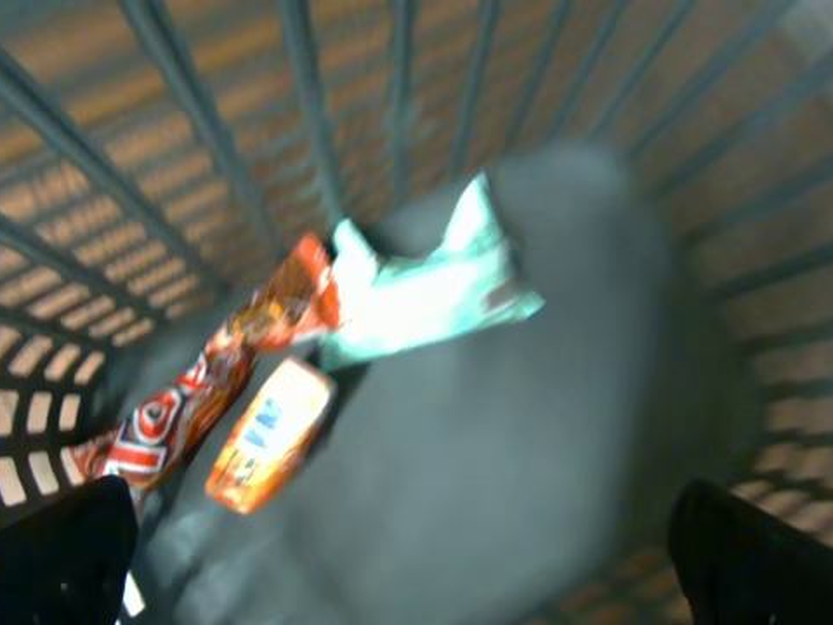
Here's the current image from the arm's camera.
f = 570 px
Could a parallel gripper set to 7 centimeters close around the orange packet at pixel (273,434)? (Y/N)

Y.

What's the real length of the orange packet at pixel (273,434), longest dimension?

7.4 centimeters.

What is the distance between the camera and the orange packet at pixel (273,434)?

26.9 centimeters.

